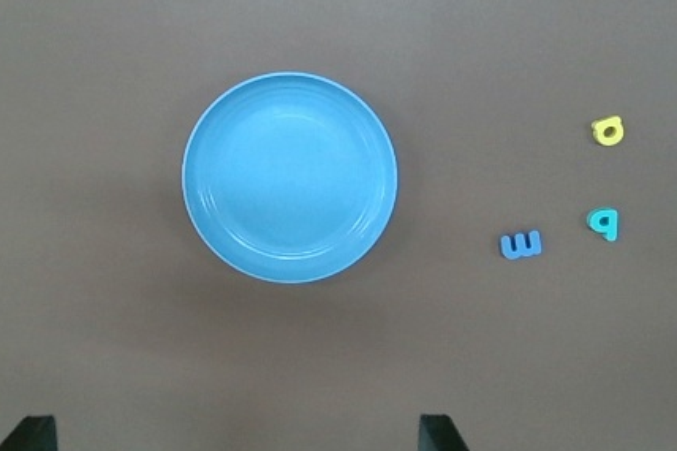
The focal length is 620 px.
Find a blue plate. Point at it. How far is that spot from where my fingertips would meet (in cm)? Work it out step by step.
Where the fingertips would meet: pixel (240, 428), depth ~ 16.4 cm
Blue plate: pixel (290, 165), depth ~ 58.2 cm
Forward = object depth - fingertip depth = 58.2 - 16.4 = 41.8 cm
Right of the fingertips ~ 2.1 cm
Down from the fingertips ~ -9.2 cm
Distance = sqrt(forward**2 + right**2 + down**2) = sqrt(41.8**2 + 2.1**2 + (-9.2)**2) = 42.9 cm
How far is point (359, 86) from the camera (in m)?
0.57
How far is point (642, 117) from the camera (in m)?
0.56
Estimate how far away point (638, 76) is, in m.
0.56
